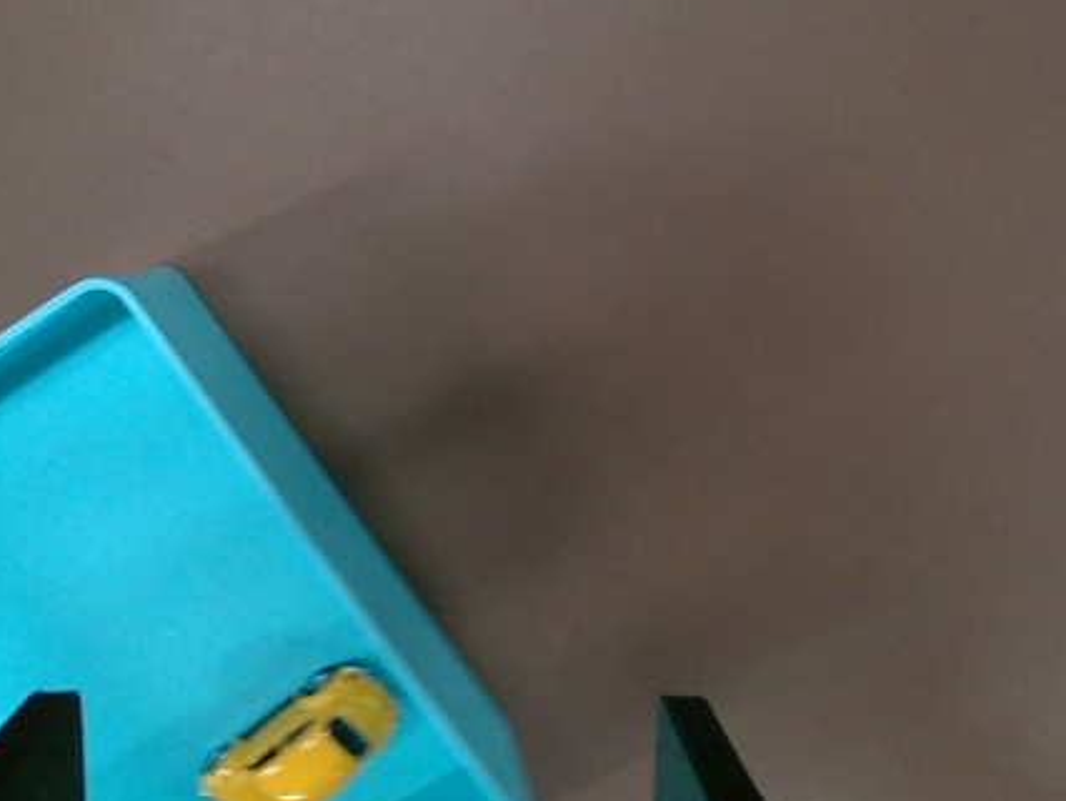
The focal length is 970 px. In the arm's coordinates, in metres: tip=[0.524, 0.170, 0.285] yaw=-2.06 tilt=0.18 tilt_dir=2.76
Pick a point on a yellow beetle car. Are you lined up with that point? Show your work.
Yellow beetle car: pixel (304, 754)
Spot straight below the gripper: (399, 311)
Offset right in the image ≈ -0.049 m
Offset up in the image ≈ -0.199 m
Image right, in the arm's axes = (cos(yaw), sin(yaw)) = (cos(-2.06), sin(-2.06)) = (-0.470, -0.883)
Image up, in the arm's axes = (-sin(yaw), cos(yaw)) = (0.883, -0.470)
Move = offset right · image right + offset up · image up = -0.049 · (-0.470, -0.883) + (-0.199) · (0.883, -0.470) = (-0.153, 0.137) m
New position = tip + move = (0.524, 0.170) + (-0.153, 0.137) = (0.371, 0.307) m
Distance to move = √((-0.153)² + 0.137²) = 0.205 m
Lined up (within 0.02 m)? 0.205 ≥ 0.02, so no
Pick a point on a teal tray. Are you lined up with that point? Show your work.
Teal tray: pixel (91, 511)
Spot straight below the gripper: (399, 311)
Offset right in the image ≈ -0.150 m
Offset up in the image ≈ -0.095 m
Image right, in the arm's axes = (cos(yaw), sin(yaw)) = (cos(-2.06), sin(-2.06)) = (-0.470, -0.883)
Image up, in the arm's axes = (-sin(yaw), cos(yaw)) = (0.883, -0.470)
Move = offset right · image right + offset up · image up = -0.150 · (-0.470, -0.883) + (-0.095) · (0.883, -0.470) = (-0.013, 0.177) m
New position = tip + move = (0.524, 0.170) + (-0.013, 0.177) = (0.511, 0.347) m
Distance to move = √((-0.013)² + 0.177²) = 0.177 m
Lined up (within 0.02 m)? 0.177 ≥ 0.02, so no
